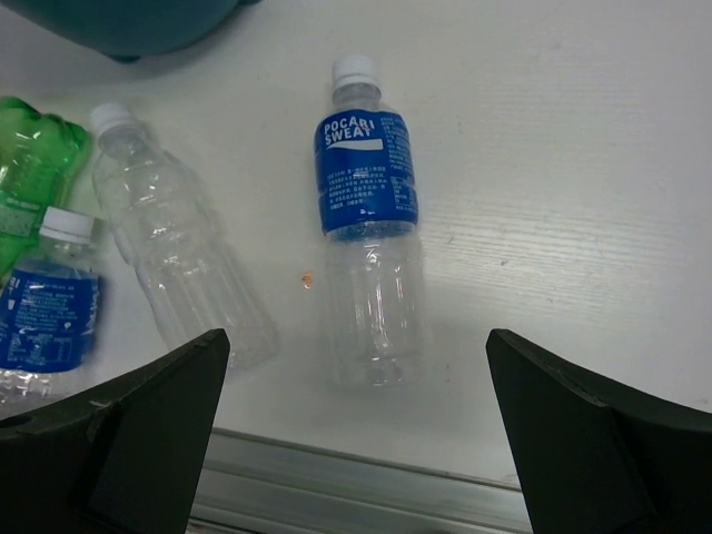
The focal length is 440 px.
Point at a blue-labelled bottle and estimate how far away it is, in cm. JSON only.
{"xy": [362, 144], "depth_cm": 25.1}
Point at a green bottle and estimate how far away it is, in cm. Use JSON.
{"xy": [46, 149], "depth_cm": 31.9}
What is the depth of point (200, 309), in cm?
33.2
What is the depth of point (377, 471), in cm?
30.6
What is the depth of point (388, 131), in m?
0.258
